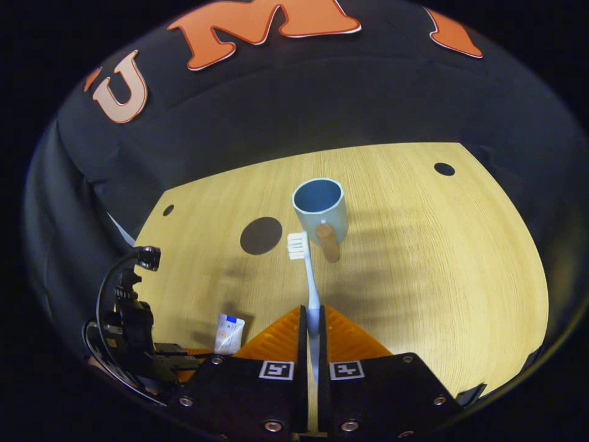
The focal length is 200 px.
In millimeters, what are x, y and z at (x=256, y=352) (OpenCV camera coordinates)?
(-21, 76, 78)

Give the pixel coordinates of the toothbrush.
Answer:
(308,270)

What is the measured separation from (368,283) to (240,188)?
415 millimetres

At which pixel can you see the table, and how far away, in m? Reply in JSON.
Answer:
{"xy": [436, 276], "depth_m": 0.222}

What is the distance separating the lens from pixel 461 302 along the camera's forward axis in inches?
7.06

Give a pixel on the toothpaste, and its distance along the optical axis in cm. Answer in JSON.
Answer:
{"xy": [229, 334], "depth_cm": 22.5}

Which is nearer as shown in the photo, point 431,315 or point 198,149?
point 431,315

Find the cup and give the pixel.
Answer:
(320, 205)

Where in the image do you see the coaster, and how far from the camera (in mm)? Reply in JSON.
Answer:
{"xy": [261, 235], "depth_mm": 379}

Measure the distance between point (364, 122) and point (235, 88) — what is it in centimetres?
31.2

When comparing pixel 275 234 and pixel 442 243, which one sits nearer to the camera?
pixel 442 243

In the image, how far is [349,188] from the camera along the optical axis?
396 millimetres

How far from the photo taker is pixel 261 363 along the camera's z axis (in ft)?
0.207

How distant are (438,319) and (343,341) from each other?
8.08 inches

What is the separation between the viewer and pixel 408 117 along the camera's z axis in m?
0.347

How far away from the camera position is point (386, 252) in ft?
0.915

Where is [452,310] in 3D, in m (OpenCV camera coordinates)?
(0.217, 0.142, 0.179)

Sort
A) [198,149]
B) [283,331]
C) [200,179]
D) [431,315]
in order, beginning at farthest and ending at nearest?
[200,179] > [198,149] > [431,315] > [283,331]

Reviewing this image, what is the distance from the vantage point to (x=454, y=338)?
0.489ft

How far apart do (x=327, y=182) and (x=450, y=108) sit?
389 millimetres

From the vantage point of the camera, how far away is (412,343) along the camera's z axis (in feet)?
0.568

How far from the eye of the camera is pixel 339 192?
280mm
